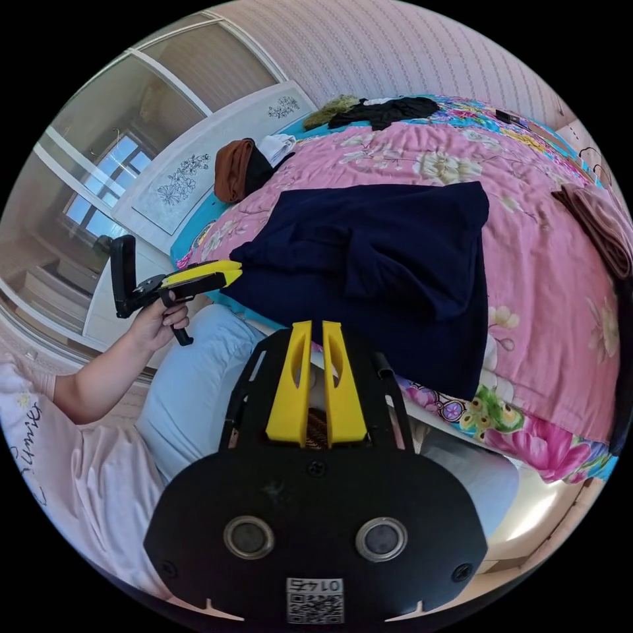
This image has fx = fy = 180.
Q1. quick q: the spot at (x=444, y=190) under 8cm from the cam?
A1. Nope.

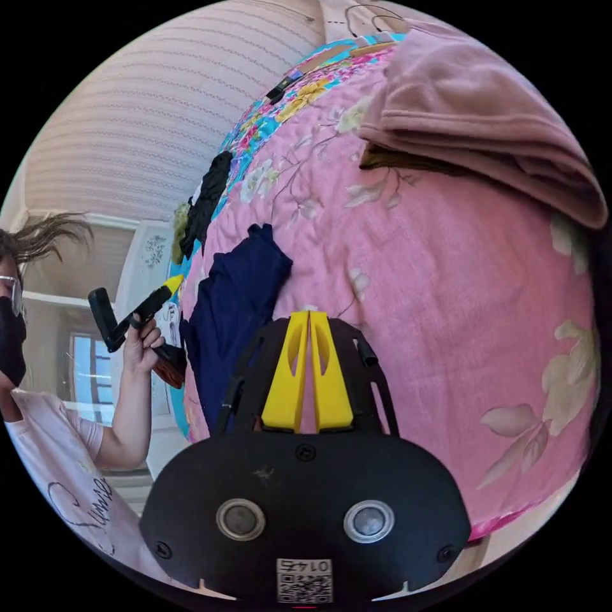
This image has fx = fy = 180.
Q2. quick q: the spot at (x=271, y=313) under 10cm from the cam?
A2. Nope.

